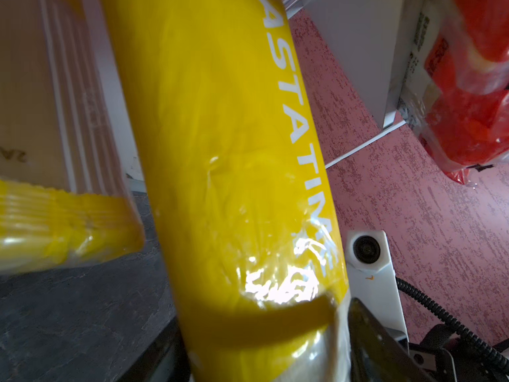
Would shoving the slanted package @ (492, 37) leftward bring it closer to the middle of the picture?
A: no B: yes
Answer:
B
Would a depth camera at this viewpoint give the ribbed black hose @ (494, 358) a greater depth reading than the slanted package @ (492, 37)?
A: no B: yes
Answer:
B
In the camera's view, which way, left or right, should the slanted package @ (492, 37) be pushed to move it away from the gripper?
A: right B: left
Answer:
A
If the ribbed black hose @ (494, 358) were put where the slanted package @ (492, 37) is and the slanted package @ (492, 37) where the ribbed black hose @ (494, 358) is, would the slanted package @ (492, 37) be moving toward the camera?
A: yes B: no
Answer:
B
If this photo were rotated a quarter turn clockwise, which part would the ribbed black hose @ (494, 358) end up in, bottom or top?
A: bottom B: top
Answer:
A
